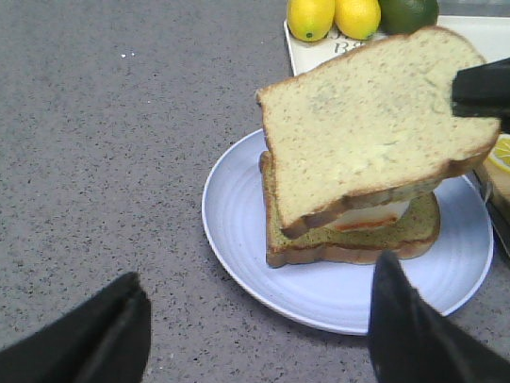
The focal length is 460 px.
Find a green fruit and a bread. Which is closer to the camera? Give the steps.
Green fruit: at (403, 16), depth ≈ 58.2 cm
Bread: at (364, 132), depth ≈ 29.1 cm
Comparison: 29.1 < 58.2
Closer: bread
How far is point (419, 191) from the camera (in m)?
0.27
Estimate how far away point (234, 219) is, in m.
0.38
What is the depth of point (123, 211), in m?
0.39
